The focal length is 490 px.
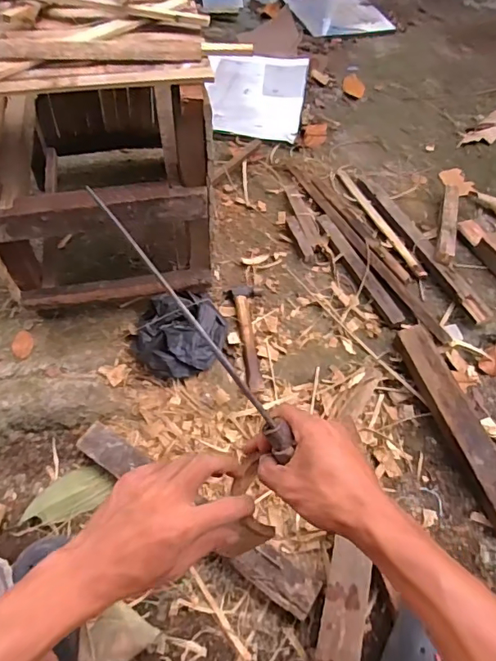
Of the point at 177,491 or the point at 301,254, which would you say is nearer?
the point at 177,491

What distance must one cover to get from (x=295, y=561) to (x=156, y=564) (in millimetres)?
487

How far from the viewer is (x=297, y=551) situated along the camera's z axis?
2.610 ft

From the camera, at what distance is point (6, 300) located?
3.302 ft

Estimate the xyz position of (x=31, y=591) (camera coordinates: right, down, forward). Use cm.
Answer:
(-15.0, 18.1, 33.6)

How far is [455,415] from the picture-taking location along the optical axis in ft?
2.842

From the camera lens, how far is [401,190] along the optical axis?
1.244 meters

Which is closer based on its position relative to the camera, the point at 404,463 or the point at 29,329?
the point at 404,463

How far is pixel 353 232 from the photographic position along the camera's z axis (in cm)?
112.4

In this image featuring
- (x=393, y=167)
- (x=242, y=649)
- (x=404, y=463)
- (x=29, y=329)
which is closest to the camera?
(x=242, y=649)

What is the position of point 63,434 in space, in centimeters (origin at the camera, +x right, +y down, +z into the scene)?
(-34.0, 19.2, 89.3)

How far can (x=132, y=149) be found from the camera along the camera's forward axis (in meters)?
1.294

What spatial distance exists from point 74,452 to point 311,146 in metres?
0.970

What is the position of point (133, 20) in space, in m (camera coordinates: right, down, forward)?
(-0.167, -0.452, 0.707)

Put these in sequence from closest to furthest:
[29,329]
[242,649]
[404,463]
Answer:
1. [242,649]
2. [404,463]
3. [29,329]

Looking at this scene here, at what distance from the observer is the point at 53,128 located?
1161 mm

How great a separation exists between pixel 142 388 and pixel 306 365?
320mm

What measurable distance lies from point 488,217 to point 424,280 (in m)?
0.294

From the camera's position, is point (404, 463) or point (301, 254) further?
point (301, 254)

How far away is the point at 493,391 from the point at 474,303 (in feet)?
0.591

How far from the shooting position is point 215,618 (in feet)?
2.456

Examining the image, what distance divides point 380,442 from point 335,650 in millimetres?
346

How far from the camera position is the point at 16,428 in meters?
0.881
